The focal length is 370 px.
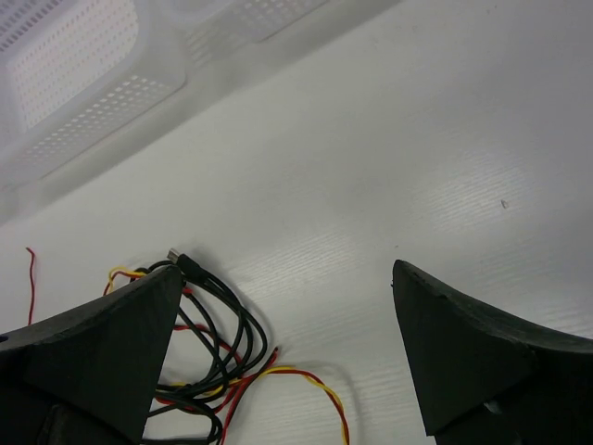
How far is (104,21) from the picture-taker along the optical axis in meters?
0.461

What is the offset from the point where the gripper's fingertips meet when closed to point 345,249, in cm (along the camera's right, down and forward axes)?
(4.8, 0.3, 18.5)

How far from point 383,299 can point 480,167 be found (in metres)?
0.137

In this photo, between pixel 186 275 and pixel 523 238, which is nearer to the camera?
pixel 523 238

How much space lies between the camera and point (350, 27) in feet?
1.136

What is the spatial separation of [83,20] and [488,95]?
1.631ft

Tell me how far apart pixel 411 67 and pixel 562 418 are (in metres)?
0.321

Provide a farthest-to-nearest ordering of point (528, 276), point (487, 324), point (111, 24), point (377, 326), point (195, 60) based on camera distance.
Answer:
point (111, 24), point (195, 60), point (377, 326), point (528, 276), point (487, 324)

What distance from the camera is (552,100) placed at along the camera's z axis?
0.283 meters

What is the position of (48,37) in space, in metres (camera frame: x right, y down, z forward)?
(-0.341, -0.256, 0.494)

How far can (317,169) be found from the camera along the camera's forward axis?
1.145 feet

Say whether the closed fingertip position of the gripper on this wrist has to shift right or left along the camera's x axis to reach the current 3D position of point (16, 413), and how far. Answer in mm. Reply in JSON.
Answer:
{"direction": "left", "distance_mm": 45}

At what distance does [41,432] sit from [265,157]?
1.044ft

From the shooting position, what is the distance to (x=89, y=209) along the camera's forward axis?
17.86 inches

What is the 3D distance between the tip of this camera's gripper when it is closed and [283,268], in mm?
207

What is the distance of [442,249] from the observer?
0.998 ft

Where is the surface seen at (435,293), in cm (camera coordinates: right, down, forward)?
(4.0, 2.0, 10.7)

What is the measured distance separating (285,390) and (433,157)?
252 mm

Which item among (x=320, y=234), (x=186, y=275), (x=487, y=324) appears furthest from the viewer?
(x=186, y=275)

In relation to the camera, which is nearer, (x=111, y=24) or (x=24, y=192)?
(x=111, y=24)

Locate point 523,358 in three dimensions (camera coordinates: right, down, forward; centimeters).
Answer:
(3.9, 2.3, 6.3)

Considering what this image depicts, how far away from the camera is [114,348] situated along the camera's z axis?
0.314 ft

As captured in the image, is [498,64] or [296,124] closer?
[498,64]

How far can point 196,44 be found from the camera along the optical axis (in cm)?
40.3

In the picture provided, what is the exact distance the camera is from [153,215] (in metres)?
0.417

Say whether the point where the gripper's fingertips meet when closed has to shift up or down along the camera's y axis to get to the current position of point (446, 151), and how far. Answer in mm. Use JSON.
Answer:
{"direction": "up", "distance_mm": 81}

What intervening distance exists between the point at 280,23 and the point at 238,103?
0.287 ft
